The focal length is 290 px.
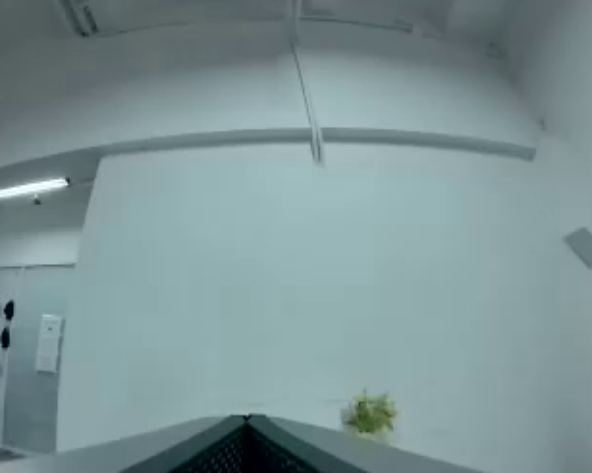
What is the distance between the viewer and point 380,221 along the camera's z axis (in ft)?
3.760

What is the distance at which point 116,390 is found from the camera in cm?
78.4

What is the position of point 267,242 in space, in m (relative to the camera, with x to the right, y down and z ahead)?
(-0.106, 0.020, 1.069)

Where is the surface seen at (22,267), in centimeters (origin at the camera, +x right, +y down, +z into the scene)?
(-333.8, 27.5, 263.9)

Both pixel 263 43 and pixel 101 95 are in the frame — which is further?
pixel 263 43

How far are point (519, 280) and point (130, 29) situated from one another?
2.662 m

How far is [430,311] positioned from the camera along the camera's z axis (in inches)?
39.43

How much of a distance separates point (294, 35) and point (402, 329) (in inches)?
64.54

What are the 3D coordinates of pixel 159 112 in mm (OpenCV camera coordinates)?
(-636, -611, 1270)

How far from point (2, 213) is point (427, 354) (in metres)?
4.701

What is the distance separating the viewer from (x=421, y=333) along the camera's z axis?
0.964m

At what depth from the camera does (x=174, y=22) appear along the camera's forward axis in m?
1.658

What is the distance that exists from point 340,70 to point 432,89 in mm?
499

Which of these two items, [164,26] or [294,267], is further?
[164,26]

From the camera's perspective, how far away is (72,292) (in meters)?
0.918

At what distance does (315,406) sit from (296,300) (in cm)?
35.9

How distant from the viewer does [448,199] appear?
1.226 metres

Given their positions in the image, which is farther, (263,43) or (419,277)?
(263,43)

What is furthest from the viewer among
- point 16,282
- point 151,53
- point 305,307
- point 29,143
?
point 16,282

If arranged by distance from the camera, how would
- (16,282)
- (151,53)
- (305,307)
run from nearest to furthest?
(305,307), (151,53), (16,282)

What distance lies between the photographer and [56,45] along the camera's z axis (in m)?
1.612

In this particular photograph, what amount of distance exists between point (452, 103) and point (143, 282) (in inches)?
66.87

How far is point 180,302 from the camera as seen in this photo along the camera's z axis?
94.4 centimetres
